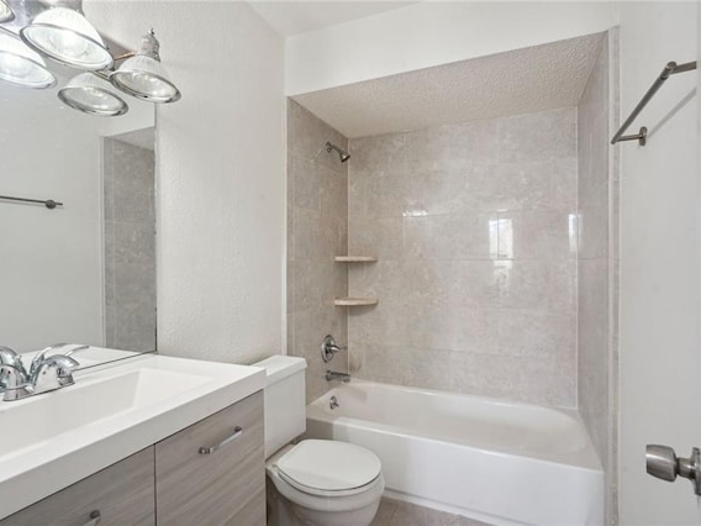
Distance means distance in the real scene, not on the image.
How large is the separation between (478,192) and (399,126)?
2.34 ft

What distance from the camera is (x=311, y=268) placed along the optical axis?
2303mm

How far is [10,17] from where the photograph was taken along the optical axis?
3.05ft

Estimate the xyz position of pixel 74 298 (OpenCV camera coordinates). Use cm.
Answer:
(-87, 11, 115)

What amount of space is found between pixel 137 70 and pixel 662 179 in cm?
159

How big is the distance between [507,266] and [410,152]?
3.43ft

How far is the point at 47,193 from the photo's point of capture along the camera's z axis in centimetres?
108

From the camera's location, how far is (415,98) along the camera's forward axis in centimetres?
208

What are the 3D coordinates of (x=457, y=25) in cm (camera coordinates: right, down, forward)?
(50, -111, 170)

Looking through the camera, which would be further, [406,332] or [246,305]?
[406,332]

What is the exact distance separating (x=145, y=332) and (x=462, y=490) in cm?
160

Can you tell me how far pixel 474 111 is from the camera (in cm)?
228

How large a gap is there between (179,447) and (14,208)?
0.79m

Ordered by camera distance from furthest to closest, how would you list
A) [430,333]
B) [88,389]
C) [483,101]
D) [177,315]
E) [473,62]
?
[430,333], [483,101], [473,62], [177,315], [88,389]

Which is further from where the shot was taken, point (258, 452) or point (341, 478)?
point (341, 478)

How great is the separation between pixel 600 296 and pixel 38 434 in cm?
203

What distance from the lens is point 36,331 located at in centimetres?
104

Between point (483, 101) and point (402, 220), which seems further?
point (402, 220)

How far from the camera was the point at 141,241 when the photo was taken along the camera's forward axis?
4.34 feet

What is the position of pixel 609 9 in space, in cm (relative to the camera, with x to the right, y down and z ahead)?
(104, -102, 146)

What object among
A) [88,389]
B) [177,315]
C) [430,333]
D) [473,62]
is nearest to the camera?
[88,389]

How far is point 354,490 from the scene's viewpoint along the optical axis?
1386 mm

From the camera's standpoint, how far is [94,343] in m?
1.19
